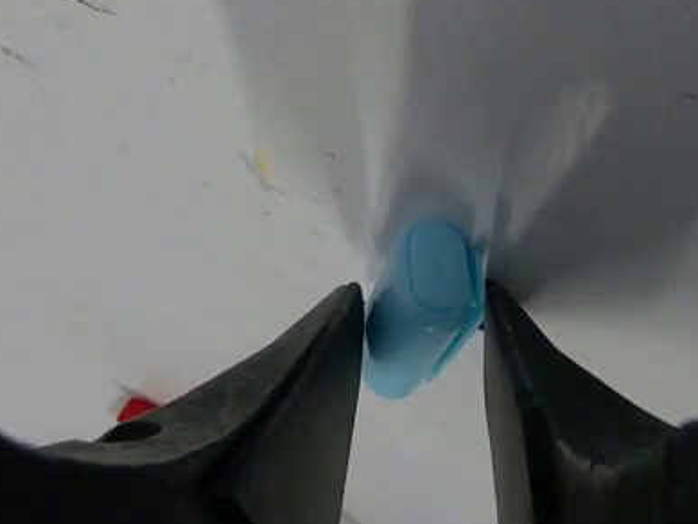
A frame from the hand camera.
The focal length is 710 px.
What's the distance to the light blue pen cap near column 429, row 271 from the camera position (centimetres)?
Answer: It's 13.2cm away.
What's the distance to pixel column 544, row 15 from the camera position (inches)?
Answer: I'd say 3.6in.
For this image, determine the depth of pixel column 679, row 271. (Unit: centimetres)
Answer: Its depth is about 11.4cm.
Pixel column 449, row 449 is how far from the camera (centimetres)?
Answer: Its depth is about 22.0cm.
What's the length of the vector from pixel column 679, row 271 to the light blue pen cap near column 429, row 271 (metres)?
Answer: Straight line: 0.045m.
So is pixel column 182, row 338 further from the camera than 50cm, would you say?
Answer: Nope.
